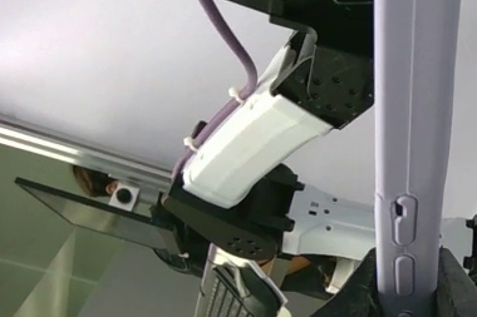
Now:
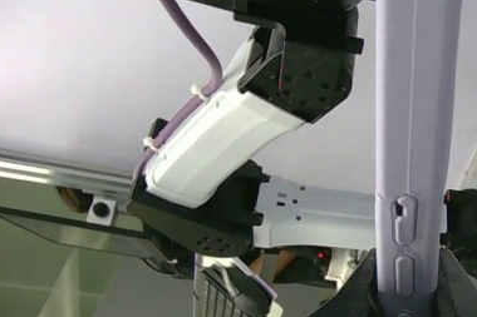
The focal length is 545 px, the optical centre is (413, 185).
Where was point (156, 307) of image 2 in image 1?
[150, 300]
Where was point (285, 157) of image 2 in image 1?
[311, 165]
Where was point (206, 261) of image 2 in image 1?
[219, 258]
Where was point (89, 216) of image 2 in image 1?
[112, 200]
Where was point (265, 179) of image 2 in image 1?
[299, 187]
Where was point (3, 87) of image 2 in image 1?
[48, 65]
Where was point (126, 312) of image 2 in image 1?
[120, 302]
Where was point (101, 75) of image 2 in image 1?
[144, 65]
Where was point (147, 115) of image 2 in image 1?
[182, 109]
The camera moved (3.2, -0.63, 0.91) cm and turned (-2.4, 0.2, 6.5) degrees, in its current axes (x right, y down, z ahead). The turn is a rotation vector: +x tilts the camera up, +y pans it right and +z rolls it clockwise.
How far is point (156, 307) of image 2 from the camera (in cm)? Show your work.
Match in image 1: (150, 300)
Lens distortion: small
Corrected for the turn = (150, 300) rotated by (2.4, -0.2, -6.5) degrees = (163, 305)
Disparity in x = 163 - 156 = 7 px, too small to triangulate
Depth ≈ 238.5 cm
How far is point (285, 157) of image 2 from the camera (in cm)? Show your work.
Match in image 1: (311, 165)
Lens distortion: small
Corrected for the turn = (311, 165) rotated by (2.4, -0.2, -6.5) degrees = (306, 154)
Disparity in x = 306 - 285 = 21 px
Pixels from centre = 306 - 413 = -107 px
Depth = (focal length * move right - pixels from centre * move ahead) / disparity = (545 * 3.2 - (-107) * 0.91) / 21 = (1744 - (-97.37)) / 21 = 1841.37 / 21 = 87.7 cm
